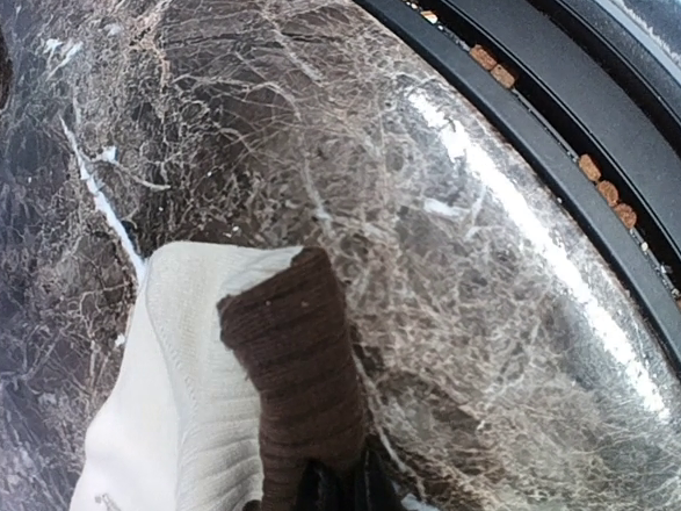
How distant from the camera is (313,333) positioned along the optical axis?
0.094 metres

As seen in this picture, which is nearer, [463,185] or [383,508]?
[383,508]

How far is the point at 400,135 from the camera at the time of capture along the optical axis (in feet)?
0.343

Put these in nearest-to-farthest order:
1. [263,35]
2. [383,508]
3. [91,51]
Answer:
[383,508], [263,35], [91,51]

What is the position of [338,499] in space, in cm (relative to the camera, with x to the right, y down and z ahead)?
(0.0, 5.1, 7.3)

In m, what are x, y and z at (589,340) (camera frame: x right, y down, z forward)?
(0.065, 0.022, 0.088)

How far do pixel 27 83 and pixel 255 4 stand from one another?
0.489 feet

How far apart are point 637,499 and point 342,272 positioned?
0.369 feet

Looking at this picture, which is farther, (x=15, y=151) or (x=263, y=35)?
(x=15, y=151)

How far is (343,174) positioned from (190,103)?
0.062 metres

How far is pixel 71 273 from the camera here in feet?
0.437

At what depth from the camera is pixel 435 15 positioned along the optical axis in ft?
0.356

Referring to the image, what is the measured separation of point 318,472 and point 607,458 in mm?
79

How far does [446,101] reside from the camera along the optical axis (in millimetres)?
102

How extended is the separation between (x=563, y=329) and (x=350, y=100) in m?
0.085

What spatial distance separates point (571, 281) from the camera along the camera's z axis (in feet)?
0.297

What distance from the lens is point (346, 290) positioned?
10.5 cm

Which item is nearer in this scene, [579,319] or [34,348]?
[579,319]

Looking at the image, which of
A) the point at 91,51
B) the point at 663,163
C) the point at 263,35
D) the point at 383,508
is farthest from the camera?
the point at 91,51

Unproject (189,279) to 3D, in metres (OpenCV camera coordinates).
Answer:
(-0.045, 0.007, 0.113)

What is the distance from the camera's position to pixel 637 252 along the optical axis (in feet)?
0.281

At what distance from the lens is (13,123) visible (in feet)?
0.520

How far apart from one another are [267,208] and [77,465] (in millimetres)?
138
